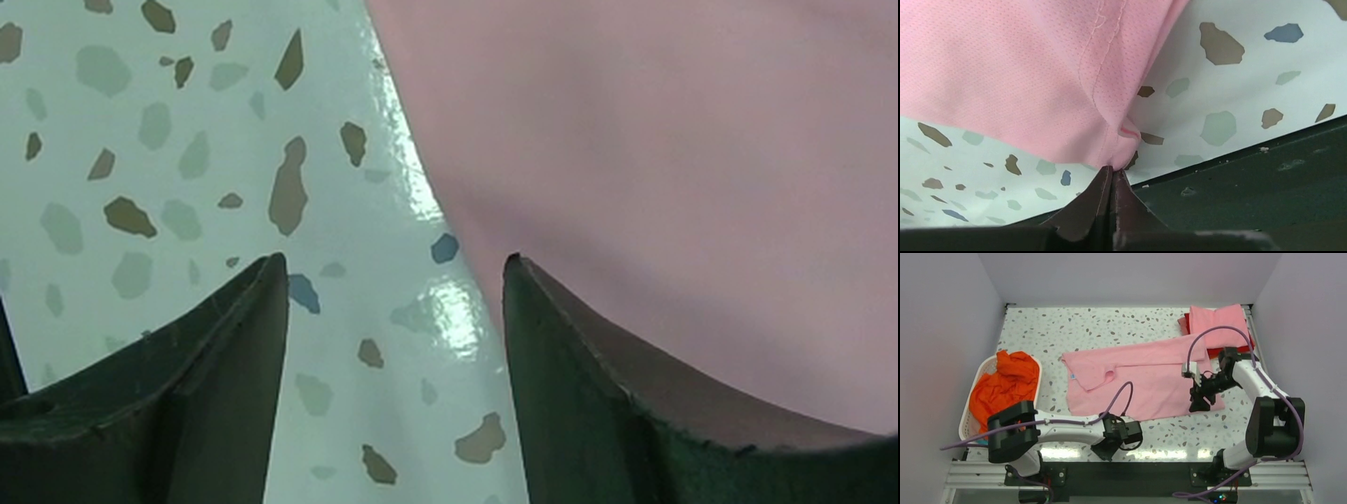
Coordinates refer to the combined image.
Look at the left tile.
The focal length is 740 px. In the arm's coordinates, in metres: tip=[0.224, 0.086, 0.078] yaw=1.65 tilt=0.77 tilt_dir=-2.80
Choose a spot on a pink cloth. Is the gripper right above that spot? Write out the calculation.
Pink cloth: at (724, 6)
Where the gripper would land: (456, 212)
Gap right in the image ≈ 0.070 m
Gap up in the image ≈ 0.059 m
Image right, in the arm's axes = (cos(yaw), sin(yaw)) = (cos(1.65), sin(1.65)) = (-0.079, 0.997)
Image up, in the arm's axes = (-sin(yaw), cos(yaw)) = (-0.997, -0.079)
Move = gap right * image right + gap up * image up = 0.070 * (-0.079, 0.997) + 0.059 * (-0.997, -0.079) = (-0.064, 0.065) m
Goal = tip + move = (0.224, 0.086) + (-0.064, 0.065) = (0.160, 0.151) m
Distance to move = sqrt((-0.064)^2 + 0.065^2) = 0.091 m
Lined up (within 0.02 m)? 0.091 >= 0.02, so no
